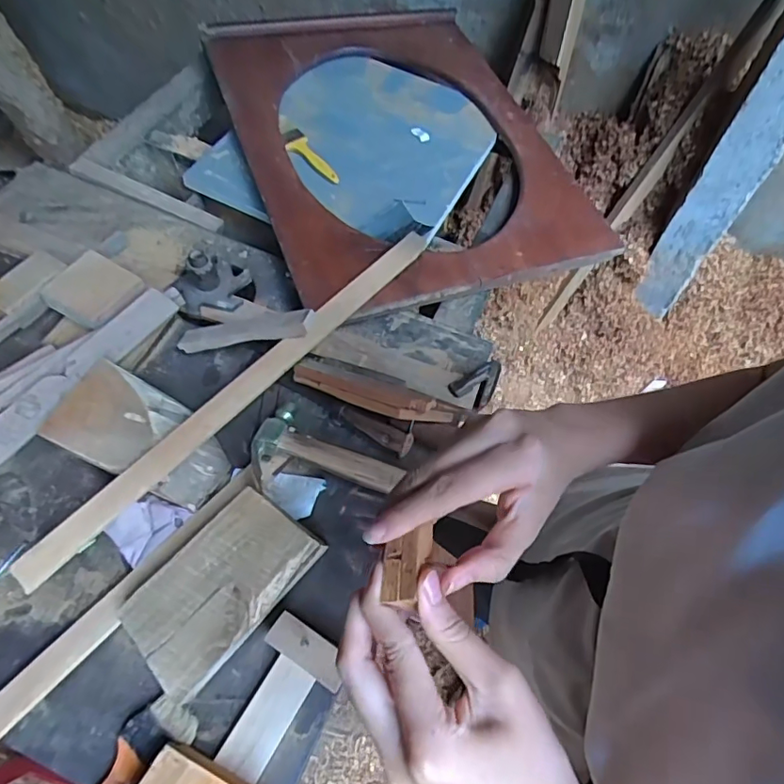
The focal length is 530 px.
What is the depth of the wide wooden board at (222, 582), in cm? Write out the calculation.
Opposite edges: (285, 515), (147, 667)
Physical span ≈ 21.7 cm
Apparent span = √((285 − 147)² + (667 − 515)²) = 205 px
Depth = focal length × physical span ÷ apparent span = 530 × 21.7 ÷ 205 = 56.1 cm
